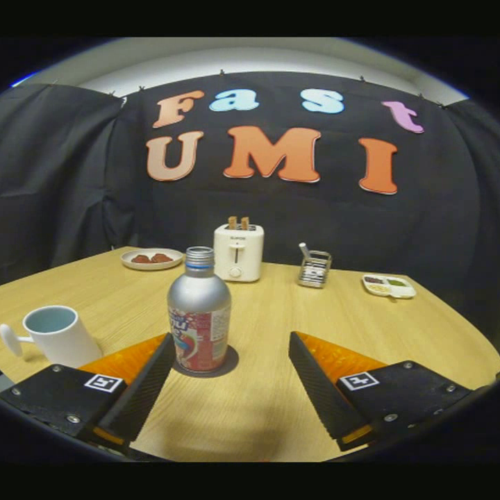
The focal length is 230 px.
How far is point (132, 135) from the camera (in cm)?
83.3
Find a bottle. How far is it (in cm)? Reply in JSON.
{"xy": [199, 312], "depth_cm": 20.0}
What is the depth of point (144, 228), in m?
0.984
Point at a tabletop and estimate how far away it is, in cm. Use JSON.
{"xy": [261, 326], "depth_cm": 38.5}
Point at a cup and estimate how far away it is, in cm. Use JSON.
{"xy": [56, 336], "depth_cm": 17.4}
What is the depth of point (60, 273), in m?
0.540
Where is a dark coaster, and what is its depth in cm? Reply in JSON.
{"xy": [226, 366], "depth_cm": 27.4}
